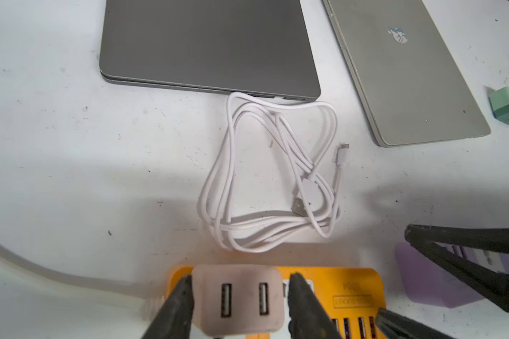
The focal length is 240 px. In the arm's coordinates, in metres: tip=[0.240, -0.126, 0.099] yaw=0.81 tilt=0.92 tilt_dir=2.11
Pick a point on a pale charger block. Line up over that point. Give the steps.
Pale charger block: pixel (238, 301)
Where the gripper would land: (235, 284)
Error right in the picture ≈ 0.001 m
Error up in the picture ≈ -0.006 m
Picture right, in the arm's axes = (cos(yaw), sin(yaw)) = (cos(0.81), sin(0.81)) = (0.689, 0.724)
Picture up, in the arm's axes = (-sin(yaw), cos(yaw)) = (-0.724, 0.689)
Move = error right × picture right + error up × picture up = 0.001 × (0.689, 0.724) + (-0.006) × (-0.724, 0.689) = (0.005, -0.003) m
New position = tip + move = (0.240, -0.126) + (0.005, -0.003) = (0.245, -0.129) m
Distance to move = √(0.005² + (-0.003)²) = 0.006 m
Lined up before moving (within 0.02 m)? 0.006 < 0.02, so yes
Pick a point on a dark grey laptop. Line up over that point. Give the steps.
Dark grey laptop: pixel (205, 26)
Where the gripper would land: (235, 284)
Error right in the picture ≈ -0.008 m
Error up in the picture ≈ 0.207 m
Picture right, in the arm's axes = (cos(yaw), sin(yaw)) = (cos(0.81), sin(0.81)) = (0.689, 0.724)
Picture up, in the arm's axes = (-sin(yaw), cos(yaw)) = (-0.724, 0.689)
Move = error right × picture right + error up × picture up = -0.008 × (0.689, 0.724) + 0.207 × (-0.724, 0.689) = (-0.155, 0.137) m
New position = tip + move = (0.240, -0.126) + (-0.155, 0.137) = (0.085, 0.011) m
Distance to move = √((-0.155)² + 0.137²) = 0.207 m
Lined up before moving (within 0.02 m)? 0.207 ≥ 0.02, so no
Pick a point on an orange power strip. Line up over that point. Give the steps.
Orange power strip: pixel (351, 295)
Where the gripper would land: (235, 284)
Error right in the picture ≈ 0.104 m
Error up in the picture ≈ -0.015 m
Picture right, in the arm's axes = (cos(yaw), sin(yaw)) = (cos(0.81), sin(0.81)) = (0.689, 0.724)
Picture up, in the arm's axes = (-sin(yaw), cos(yaw)) = (-0.724, 0.689)
Move = error right × picture right + error up × picture up = 0.104 × (0.689, 0.724) + (-0.015) × (-0.724, 0.689) = (0.083, 0.065) m
New position = tip + move = (0.240, -0.126) + (0.083, 0.065) = (0.323, -0.061) m
Distance to move = √(0.083² + 0.065²) = 0.105 m
Lined up before moving (within 0.02 m)? 0.105 ≥ 0.02, so no
